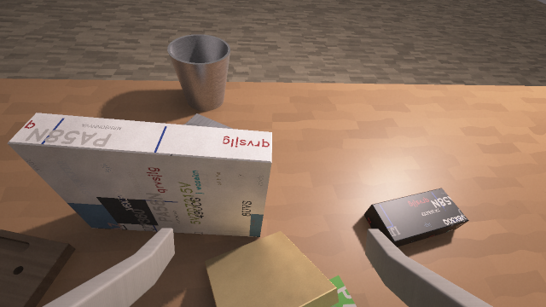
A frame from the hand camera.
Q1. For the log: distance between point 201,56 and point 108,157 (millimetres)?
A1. 240 mm

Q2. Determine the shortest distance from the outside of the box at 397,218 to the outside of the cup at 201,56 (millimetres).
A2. 231 mm

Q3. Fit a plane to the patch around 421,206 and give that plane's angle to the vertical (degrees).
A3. 90°

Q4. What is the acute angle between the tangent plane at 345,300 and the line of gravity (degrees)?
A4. 90°

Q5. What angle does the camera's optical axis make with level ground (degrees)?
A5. 49°

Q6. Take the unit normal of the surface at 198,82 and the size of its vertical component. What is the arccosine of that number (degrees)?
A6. 82°

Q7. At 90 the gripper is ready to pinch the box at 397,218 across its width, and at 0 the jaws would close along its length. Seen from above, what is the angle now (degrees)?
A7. 17°

